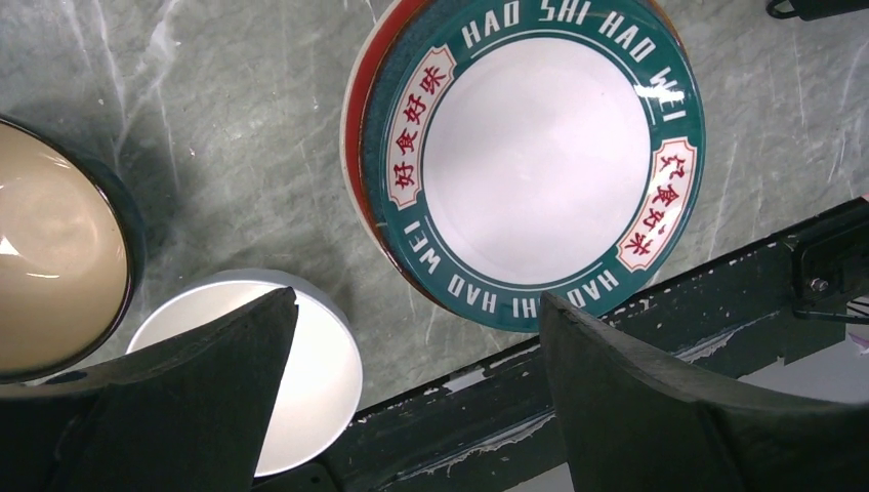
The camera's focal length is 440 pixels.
### Tell me how much farther the gripper must advance to line up with the lettered plate seen at (532,138). Answer in millimeters.
Around 138 mm.

### Is the lettered plate seen at (532,138) on the left or right of the gripper as seen in the photo?
Right.

